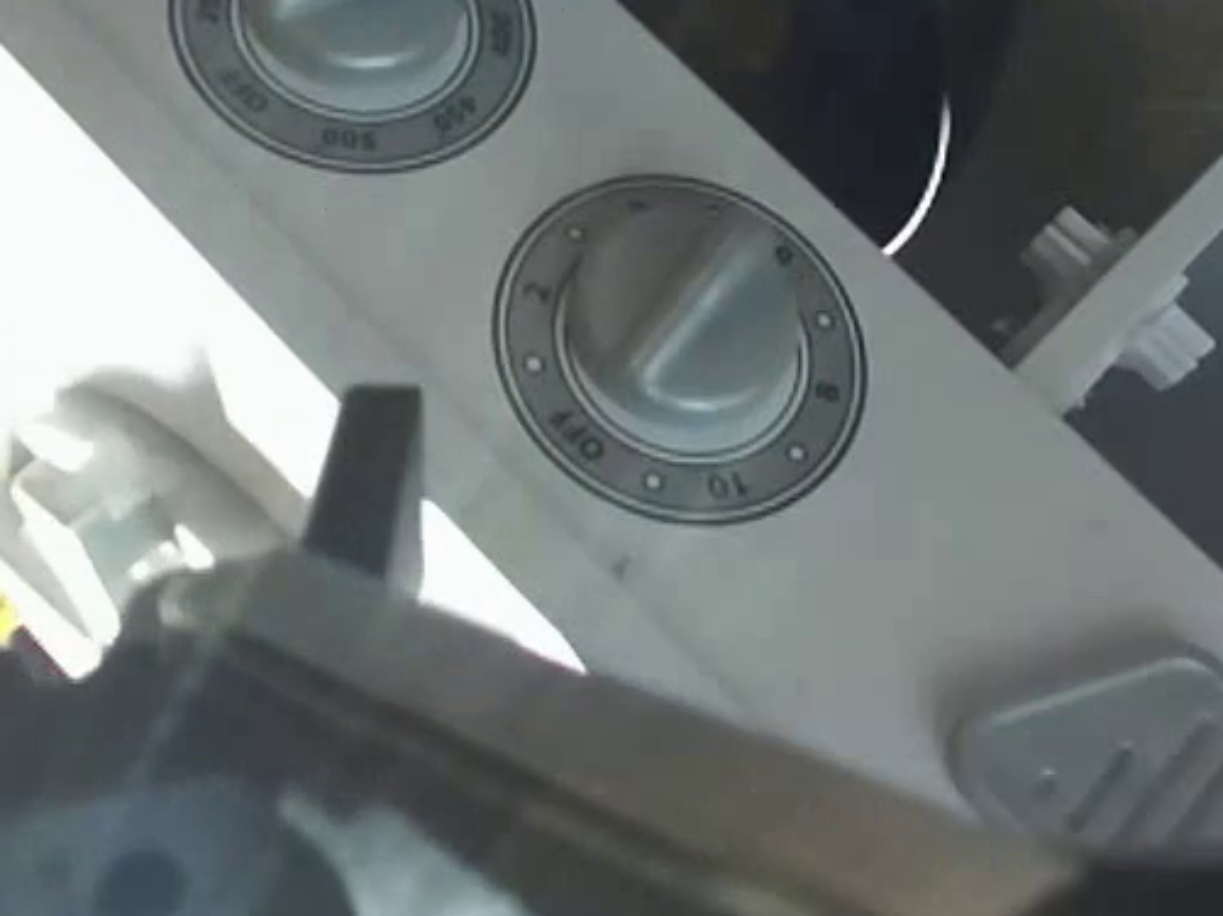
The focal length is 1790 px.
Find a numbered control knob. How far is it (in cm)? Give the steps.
Position in the image: (674, 318)
Endpoints: (501, 350), (860, 350)
Size in the image = 860 − 501 = 359 px
Physical size ≈ 5.5 cm
Depth = focal length × physical size ÷ size in the image = 1790 × 5.5 ÷ 359 = 27.4 cm
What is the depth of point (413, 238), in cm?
26.8
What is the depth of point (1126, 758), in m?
0.248
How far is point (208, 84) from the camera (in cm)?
27.7
